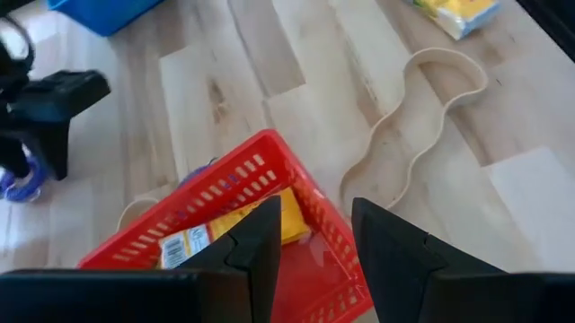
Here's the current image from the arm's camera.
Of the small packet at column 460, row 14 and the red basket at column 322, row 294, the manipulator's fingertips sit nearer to the red basket.
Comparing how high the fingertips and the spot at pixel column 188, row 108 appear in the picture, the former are lower.
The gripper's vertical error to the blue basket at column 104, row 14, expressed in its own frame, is 10.1 cm up.
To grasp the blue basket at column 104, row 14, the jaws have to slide left.
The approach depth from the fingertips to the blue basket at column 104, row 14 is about 25.2 cm.
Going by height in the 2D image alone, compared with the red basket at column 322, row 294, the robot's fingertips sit higher.
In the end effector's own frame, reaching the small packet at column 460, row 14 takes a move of 12.0 cm right, 8.8 cm up and 14.9 cm forward.
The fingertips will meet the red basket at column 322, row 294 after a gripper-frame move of 1.1 cm right, 9.1 cm down and 5.3 cm forward.
